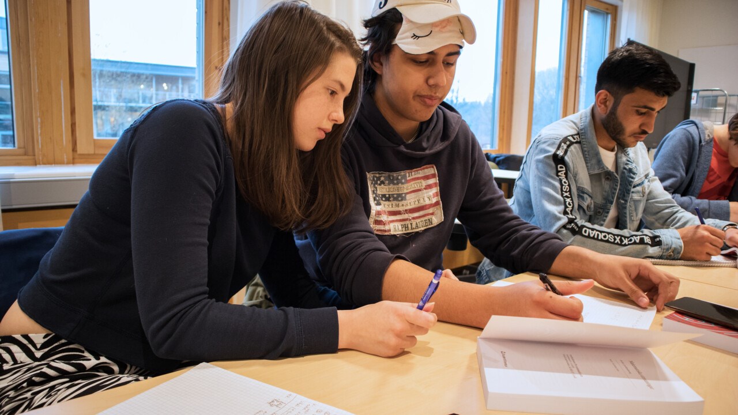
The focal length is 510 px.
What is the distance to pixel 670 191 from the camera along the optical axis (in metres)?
2.31

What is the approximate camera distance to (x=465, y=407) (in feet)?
2.05

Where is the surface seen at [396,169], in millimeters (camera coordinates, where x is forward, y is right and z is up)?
(1275, 70, 95)

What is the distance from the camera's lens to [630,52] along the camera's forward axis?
1.71 meters

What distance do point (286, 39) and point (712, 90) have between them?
19.4ft

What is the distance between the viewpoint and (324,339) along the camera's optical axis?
0.76 m

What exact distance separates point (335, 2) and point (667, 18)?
5.20 meters

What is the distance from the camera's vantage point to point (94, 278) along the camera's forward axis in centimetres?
85

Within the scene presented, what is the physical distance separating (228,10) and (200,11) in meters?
0.14

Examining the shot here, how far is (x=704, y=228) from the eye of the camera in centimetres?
148

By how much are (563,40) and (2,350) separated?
518cm

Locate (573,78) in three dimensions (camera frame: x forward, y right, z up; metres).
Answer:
(5.11, 2.06, 1.29)

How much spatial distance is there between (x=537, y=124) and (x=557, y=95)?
429 mm

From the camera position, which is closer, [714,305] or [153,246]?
[153,246]

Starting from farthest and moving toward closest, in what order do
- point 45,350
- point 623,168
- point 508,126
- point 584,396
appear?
point 508,126
point 623,168
point 45,350
point 584,396

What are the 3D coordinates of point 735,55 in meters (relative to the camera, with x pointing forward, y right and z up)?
(5.56, 4.01, 1.67)

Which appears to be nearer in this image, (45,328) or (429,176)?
(45,328)

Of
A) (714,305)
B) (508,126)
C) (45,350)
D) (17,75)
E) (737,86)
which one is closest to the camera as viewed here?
(45,350)

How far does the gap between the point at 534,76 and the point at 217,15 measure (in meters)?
3.01

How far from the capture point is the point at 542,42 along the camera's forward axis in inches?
184

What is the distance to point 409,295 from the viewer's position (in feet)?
3.07

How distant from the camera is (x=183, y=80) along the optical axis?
8.71ft

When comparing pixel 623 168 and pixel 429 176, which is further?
pixel 623 168
